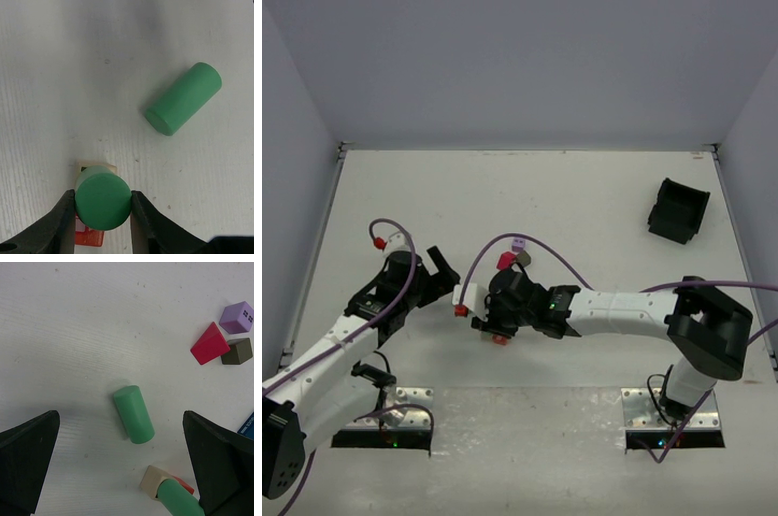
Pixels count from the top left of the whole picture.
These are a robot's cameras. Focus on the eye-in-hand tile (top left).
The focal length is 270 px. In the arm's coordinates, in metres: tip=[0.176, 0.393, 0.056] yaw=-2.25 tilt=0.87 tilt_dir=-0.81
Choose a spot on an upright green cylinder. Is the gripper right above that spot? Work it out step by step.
Upright green cylinder: at (102, 198)
Spot straight below the gripper: (105, 190)
Offset right in the picture ≈ -0.004 m
Offset up in the picture ≈ -0.002 m
Picture right, in the arm's axes = (cos(yaw), sin(yaw)) = (cos(-2.25), sin(-2.25)) = (-0.628, -0.778)
Picture up, in the arm's axes = (-sin(yaw), cos(yaw)) = (0.778, -0.628)
Move = offset right × picture right + offset up × picture up = -0.004 × (-0.628, -0.778) + (-0.002) × (0.778, -0.628) = (0.001, 0.004) m
New position = tip + move = (0.176, 0.393) + (0.001, 0.004) = (0.177, 0.397) m
Length of the move = √(0.001² + 0.004²) = 0.004 m
Lined up (within 0.02 m)? 0.004 < 0.02, so yes
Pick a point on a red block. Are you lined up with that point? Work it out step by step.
Red block: at (89, 237)
Spot straight below the gripper: (105, 190)
Offset right in the picture ≈ -0.005 m
Offset up in the picture ≈ -0.040 m
Picture right, in the arm's axes = (cos(yaw), sin(yaw)) = (cos(-2.25), sin(-2.25)) = (-0.628, -0.778)
Picture up, in the arm's axes = (-sin(yaw), cos(yaw)) = (0.778, -0.628)
Move = offset right × picture right + offset up × picture up = -0.005 × (-0.628, -0.778) + (-0.040) × (0.778, -0.628) = (-0.028, 0.029) m
New position = tip + move = (0.176, 0.393) + (-0.028, 0.029) = (0.148, 0.422) m
Length of the move = √((-0.028)² + 0.029²) = 0.040 m
Lined up (within 0.02 m)? 0.040 ≥ 0.02, so no
